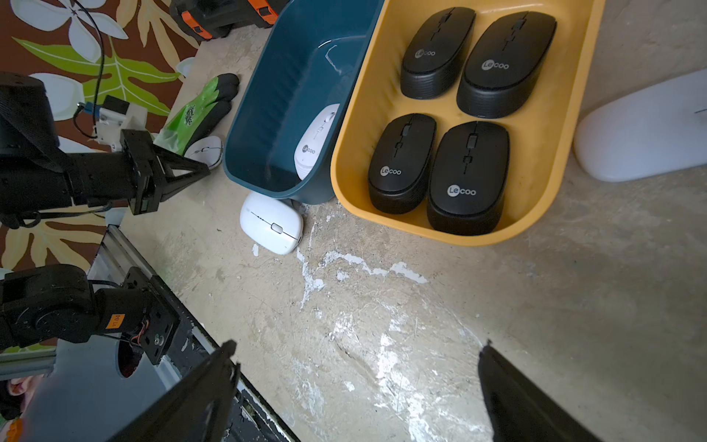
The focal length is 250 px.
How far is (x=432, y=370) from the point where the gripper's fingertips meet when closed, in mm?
145

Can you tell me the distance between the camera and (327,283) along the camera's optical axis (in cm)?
27.3

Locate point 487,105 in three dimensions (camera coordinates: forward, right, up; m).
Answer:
(0.211, 0.116, 0.091)

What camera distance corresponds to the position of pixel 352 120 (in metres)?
0.229

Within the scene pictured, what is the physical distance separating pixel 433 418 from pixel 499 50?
28.6cm

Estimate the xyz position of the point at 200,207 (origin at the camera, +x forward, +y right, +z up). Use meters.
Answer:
(0.428, -0.260, 0.021)

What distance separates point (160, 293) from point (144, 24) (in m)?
0.551

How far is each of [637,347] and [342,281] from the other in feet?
0.718

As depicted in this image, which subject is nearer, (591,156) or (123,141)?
(591,156)

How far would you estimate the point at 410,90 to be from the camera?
0.839 feet

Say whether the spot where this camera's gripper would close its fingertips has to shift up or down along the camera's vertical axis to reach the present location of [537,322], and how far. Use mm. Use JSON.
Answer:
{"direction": "down", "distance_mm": 19}

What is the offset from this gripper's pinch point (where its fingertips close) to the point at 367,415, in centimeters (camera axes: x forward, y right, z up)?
(12.7, 1.4, -11.2)

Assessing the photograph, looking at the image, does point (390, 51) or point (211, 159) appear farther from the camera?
point (211, 159)

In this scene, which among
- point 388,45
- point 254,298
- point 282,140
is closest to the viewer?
point 388,45

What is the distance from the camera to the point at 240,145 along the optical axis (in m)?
0.323

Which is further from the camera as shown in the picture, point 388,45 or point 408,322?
point 388,45

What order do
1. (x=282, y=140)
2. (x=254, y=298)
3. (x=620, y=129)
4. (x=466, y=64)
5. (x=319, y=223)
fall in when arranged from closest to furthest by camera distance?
(x=620, y=129), (x=466, y=64), (x=319, y=223), (x=254, y=298), (x=282, y=140)

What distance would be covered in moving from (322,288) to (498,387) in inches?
8.25

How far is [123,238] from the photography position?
544 millimetres

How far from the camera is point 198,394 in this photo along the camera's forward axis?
0.248 ft

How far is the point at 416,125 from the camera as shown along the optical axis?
238 mm

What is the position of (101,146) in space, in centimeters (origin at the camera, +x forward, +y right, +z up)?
(54.3, -54.7, 15.1)

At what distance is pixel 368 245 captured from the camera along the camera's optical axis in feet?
0.854

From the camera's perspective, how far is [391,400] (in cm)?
21.5

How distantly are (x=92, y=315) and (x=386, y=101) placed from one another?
1.546ft

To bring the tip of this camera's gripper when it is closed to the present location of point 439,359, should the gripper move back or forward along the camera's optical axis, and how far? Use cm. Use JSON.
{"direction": "forward", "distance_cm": 11.0}

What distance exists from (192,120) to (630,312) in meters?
0.622
